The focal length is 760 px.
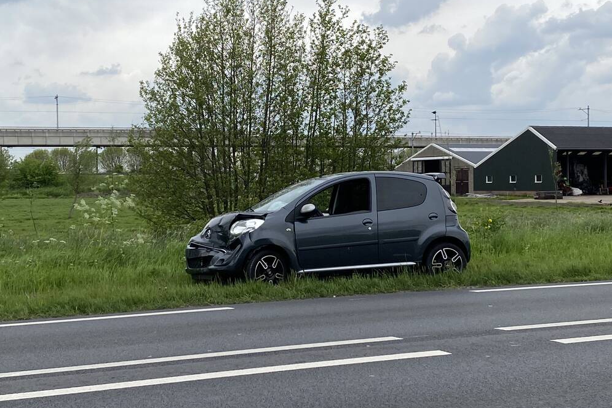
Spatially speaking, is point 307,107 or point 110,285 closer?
point 110,285

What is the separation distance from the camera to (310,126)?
2198 cm

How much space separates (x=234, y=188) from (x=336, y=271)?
11.3 meters

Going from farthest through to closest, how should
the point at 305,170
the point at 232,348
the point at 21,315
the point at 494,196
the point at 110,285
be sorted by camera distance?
the point at 494,196
the point at 305,170
the point at 110,285
the point at 21,315
the point at 232,348

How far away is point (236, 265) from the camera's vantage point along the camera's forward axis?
422 inches

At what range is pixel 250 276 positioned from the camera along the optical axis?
1074 cm

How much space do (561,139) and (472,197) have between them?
8.87 m

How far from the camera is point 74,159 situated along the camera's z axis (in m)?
55.4

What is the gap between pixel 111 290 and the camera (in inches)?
416

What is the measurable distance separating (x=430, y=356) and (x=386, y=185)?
5.50 meters

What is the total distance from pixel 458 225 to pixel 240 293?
12.4 feet

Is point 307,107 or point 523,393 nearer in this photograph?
point 523,393

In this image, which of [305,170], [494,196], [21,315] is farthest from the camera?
[494,196]

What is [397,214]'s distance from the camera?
11.6 m

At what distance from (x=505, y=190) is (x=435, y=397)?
215 feet

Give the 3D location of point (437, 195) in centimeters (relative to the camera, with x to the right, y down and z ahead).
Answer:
(207, -14, 1196)

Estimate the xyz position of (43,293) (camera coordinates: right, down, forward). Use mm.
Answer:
(-3674, 1255, 10674)

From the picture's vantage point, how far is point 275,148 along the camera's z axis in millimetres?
22012

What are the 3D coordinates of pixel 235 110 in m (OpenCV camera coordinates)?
(-2.02, -2.67, 21.79)

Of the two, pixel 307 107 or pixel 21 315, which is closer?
pixel 21 315

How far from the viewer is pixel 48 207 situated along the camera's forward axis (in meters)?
55.0

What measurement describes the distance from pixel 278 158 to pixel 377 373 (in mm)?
16295

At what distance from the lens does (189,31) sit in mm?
21972
